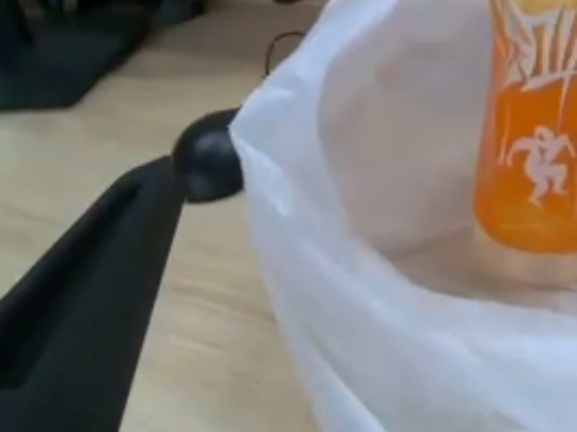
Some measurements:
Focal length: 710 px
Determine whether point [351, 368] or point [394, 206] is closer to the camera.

Point [351, 368]

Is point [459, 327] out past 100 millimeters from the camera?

Yes

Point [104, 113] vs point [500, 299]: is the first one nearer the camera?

No

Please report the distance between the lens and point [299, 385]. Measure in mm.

Approximately 307 millimeters

